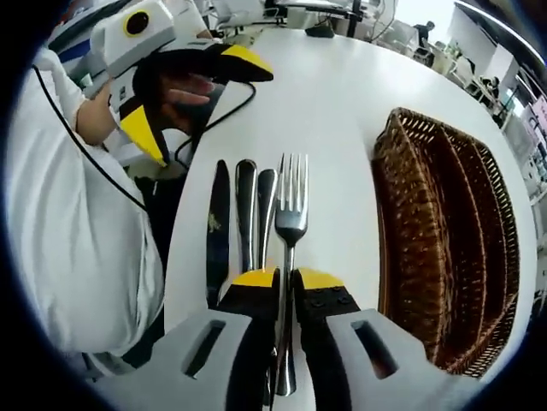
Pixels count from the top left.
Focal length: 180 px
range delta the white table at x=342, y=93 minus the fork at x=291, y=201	79 mm
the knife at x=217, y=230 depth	134 mm
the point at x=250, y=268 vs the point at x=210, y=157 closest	the point at x=250, y=268
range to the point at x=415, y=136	168 mm
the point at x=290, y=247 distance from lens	131 mm
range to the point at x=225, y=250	127 mm
